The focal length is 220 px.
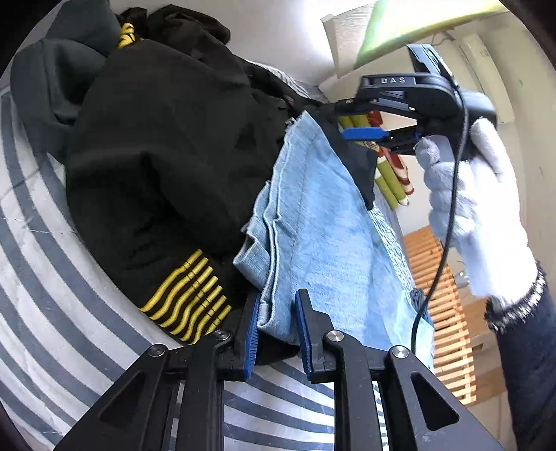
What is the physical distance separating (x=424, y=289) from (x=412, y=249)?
42.9 centimetres

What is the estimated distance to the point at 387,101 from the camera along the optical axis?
0.191 m

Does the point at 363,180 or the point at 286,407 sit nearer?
the point at 286,407

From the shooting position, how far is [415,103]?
0.526 feet

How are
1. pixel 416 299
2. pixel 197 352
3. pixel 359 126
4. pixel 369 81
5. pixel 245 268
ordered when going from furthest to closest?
pixel 359 126
pixel 416 299
pixel 369 81
pixel 245 268
pixel 197 352

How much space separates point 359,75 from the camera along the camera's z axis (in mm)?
1441

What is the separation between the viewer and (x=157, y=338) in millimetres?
83

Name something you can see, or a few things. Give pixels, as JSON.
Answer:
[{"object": "striped sheet", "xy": [51, 278]}]

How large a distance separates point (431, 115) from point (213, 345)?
0.255 m

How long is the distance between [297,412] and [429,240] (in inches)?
70.24

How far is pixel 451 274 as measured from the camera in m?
1.065

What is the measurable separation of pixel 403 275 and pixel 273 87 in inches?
31.93

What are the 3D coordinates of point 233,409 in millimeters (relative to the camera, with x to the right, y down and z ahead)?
(-28, 114, 96)

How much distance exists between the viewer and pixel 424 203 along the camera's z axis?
6.018 ft

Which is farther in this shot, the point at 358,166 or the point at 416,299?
the point at 416,299

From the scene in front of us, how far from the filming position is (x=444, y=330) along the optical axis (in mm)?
808

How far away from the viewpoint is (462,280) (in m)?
1.069

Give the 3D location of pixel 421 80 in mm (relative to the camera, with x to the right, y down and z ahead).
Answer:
(135, -140, 136)
